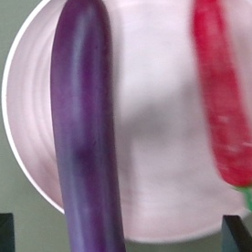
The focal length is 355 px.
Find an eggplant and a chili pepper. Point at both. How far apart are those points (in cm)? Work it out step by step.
Eggplant: pixel (87, 140), depth ~ 22.2 cm
Chili pepper: pixel (220, 103), depth ~ 22.9 cm
Offset in the image plane ~ 8.8 cm
Depth offset = 22.9 - 22.2 = 0.7 cm
Total distance = sqrt(offset in the image plane**2 + depth offset**2) = sqrt(8.8**2 + 0.7**2) = 8.8 cm
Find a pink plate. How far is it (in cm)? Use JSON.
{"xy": [157, 167], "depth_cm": 27.1}
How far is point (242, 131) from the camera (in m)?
0.23
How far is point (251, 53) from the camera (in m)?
0.24
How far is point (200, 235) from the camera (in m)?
0.27
